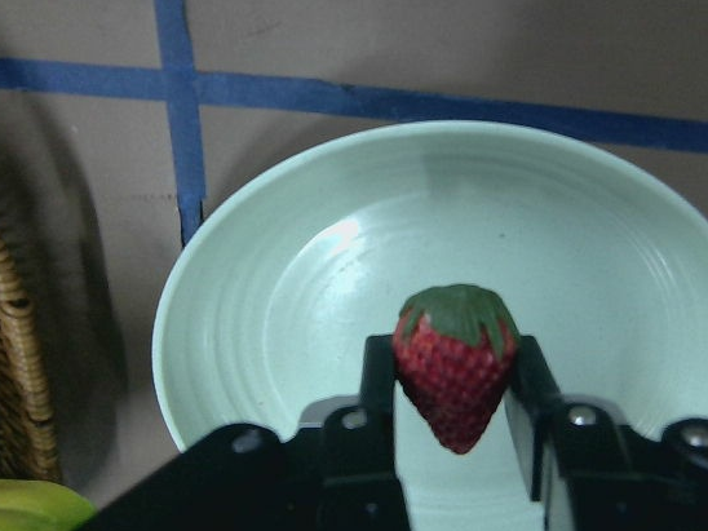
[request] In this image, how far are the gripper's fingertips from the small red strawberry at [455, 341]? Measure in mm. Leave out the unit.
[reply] 24
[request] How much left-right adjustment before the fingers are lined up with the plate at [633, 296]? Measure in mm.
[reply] right by 60
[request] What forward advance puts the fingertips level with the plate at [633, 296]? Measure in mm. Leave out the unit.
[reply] 39
